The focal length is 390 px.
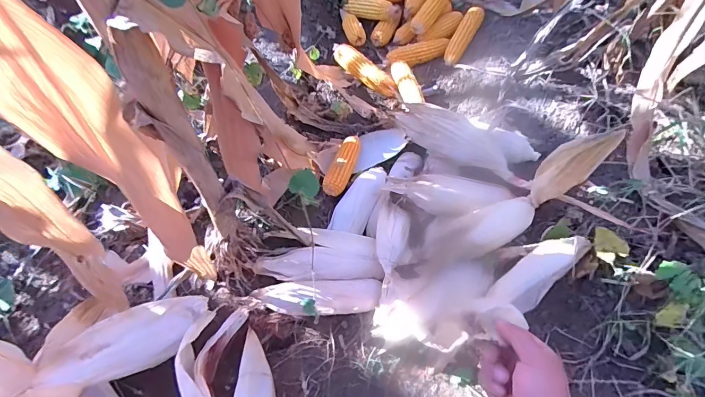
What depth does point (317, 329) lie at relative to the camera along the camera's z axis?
0.67 meters

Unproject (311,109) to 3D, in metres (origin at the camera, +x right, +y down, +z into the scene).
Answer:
(-0.091, -0.199, 0.859)

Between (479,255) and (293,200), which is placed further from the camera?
(293,200)

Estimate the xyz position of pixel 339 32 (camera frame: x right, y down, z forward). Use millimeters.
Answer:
(-35, -443, 1031)

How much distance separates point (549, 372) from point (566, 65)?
0.71m

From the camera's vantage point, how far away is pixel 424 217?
2.344 feet

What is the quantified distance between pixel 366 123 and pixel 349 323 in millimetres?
454

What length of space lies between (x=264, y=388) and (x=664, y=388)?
0.54 meters

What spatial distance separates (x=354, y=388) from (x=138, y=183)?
1.473 feet

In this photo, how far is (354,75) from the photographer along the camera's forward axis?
3.120 feet

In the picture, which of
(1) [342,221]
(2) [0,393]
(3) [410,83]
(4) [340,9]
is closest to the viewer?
(2) [0,393]

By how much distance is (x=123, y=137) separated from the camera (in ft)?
1.32

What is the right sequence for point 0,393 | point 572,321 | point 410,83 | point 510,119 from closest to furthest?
point 0,393, point 572,321, point 510,119, point 410,83

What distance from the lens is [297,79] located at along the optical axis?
0.91 m

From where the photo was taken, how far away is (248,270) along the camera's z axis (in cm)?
65.8

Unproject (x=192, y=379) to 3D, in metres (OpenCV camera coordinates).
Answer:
(-0.225, 0.255, 0.546)

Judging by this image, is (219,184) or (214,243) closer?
(219,184)

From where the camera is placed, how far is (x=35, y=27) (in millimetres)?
315

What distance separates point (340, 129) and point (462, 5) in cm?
53.5

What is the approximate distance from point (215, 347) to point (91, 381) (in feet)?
0.52

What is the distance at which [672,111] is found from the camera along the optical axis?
0.75m

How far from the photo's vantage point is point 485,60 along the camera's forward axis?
3.020ft
